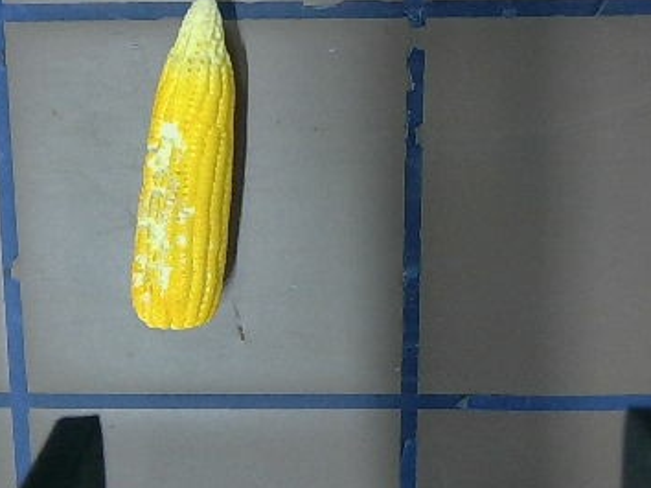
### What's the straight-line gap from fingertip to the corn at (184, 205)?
Roughly 31.3 cm

